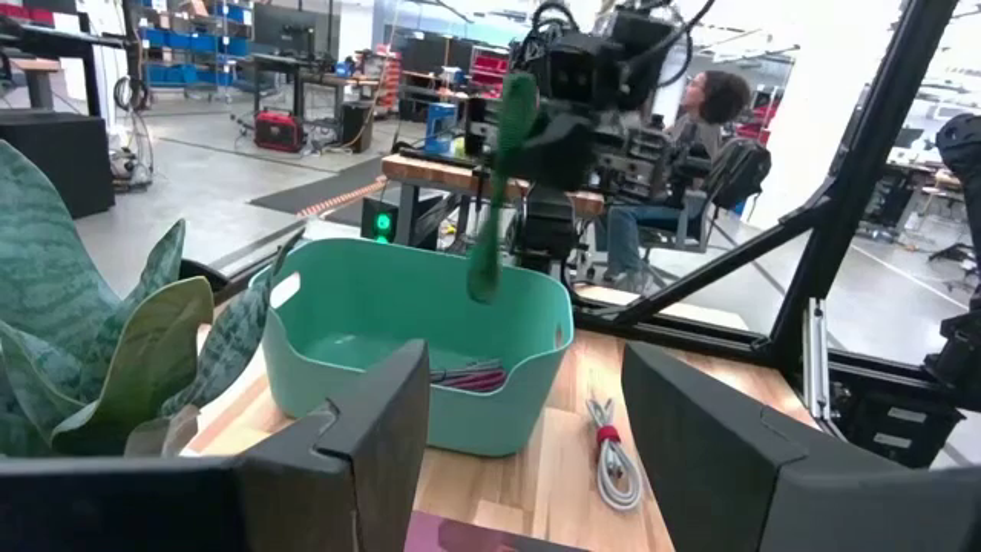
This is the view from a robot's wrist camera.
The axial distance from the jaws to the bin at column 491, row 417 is 0.248 m.
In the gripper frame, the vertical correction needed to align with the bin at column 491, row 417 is 0.190 m down.
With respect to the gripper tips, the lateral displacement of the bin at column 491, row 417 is 0.013 m left.
